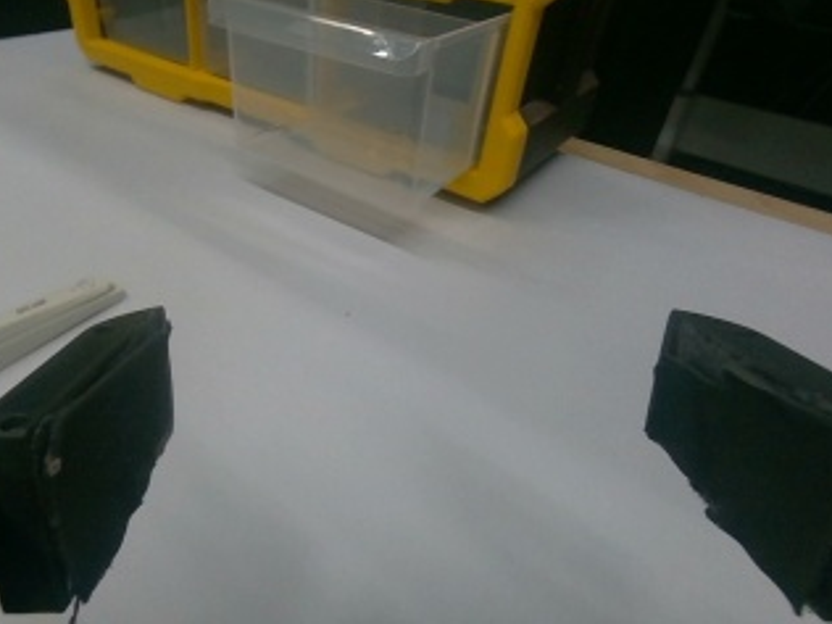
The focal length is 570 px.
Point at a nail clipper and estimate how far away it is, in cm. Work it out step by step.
Location: (27, 333)
Endpoints: (19, 309), (40, 345)
Size in pixels = sqrt((40 - 19)^2 + (345 - 309)^2) = 42 px
Actual size: about 1.6 cm
Distance = focal length * actual size / size in pixels = 570 * 1.6 / 42 = 21.7 cm
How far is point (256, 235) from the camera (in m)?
0.294
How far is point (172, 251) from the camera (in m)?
0.276
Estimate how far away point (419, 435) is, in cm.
19.7
